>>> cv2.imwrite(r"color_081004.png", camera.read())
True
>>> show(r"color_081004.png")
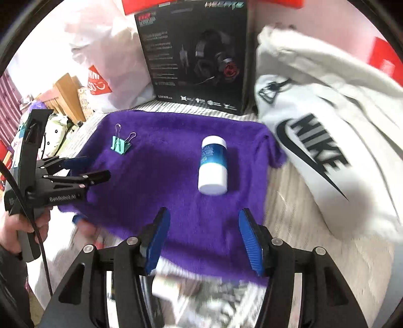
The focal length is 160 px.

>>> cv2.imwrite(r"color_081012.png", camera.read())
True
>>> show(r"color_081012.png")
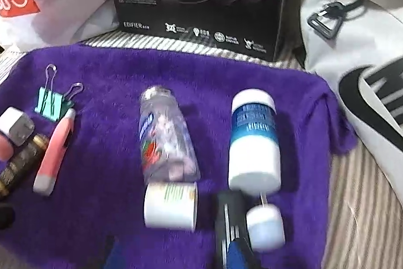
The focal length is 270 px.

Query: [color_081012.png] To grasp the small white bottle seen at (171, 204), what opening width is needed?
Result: roughly 33 millimetres
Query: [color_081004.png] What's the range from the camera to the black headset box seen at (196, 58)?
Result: roughly 219 millimetres
